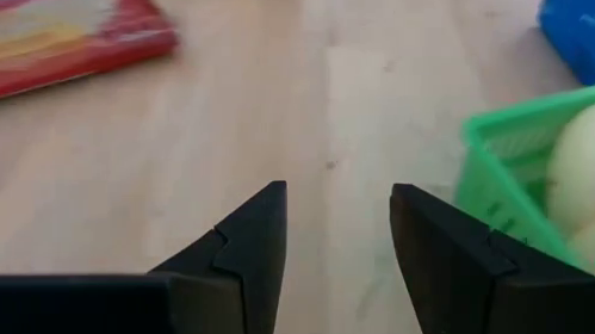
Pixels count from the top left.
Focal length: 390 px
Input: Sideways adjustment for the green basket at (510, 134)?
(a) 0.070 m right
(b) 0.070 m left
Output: a
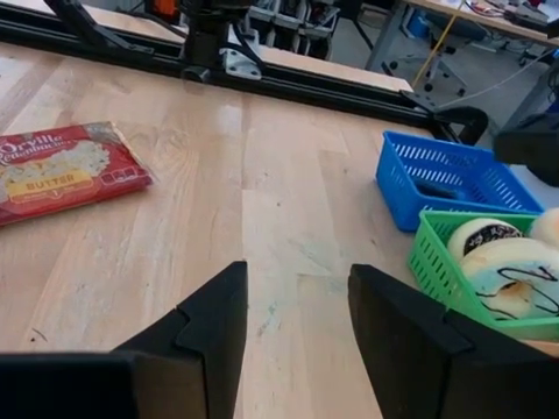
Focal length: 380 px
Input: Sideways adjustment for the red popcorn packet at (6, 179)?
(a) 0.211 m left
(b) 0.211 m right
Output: a
